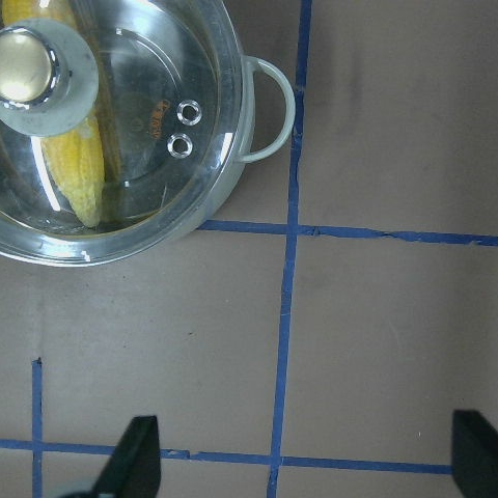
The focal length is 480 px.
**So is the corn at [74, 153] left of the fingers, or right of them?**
left

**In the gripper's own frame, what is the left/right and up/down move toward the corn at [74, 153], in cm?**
left: 16.0 cm, up: 11.2 cm

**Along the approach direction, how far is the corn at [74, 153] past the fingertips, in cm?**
approximately 21.8 cm

